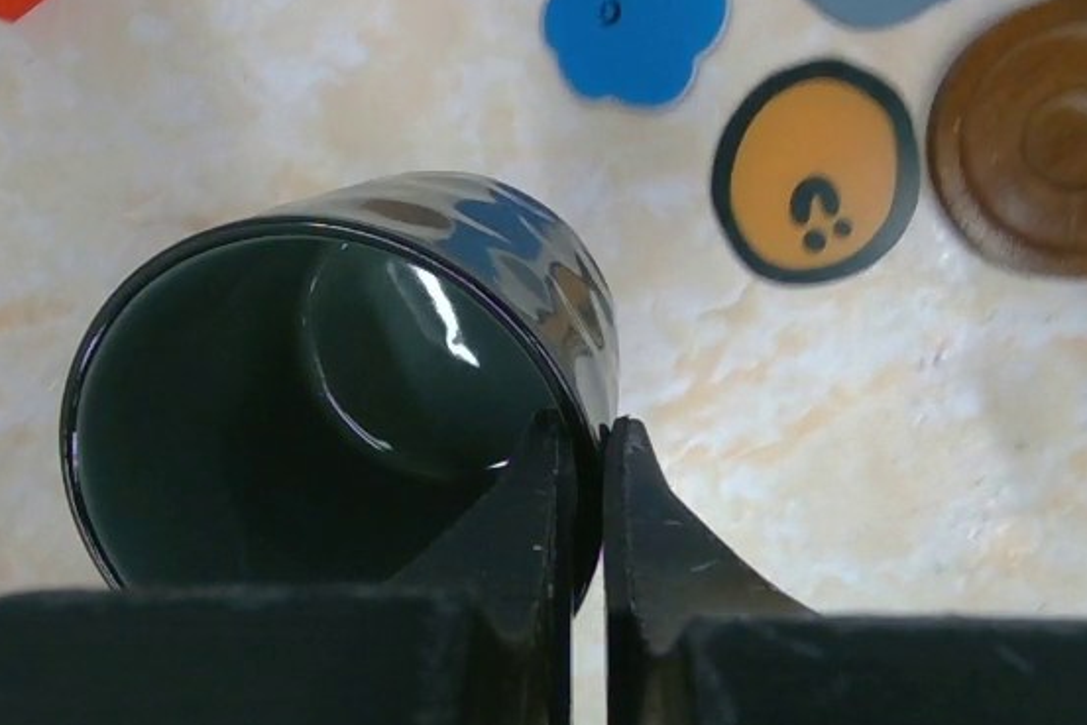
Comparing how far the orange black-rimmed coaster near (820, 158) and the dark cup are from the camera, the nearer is the dark cup.
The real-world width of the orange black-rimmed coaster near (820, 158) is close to 8.2 cm.
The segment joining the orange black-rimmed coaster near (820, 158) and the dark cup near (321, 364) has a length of 22.8 cm.
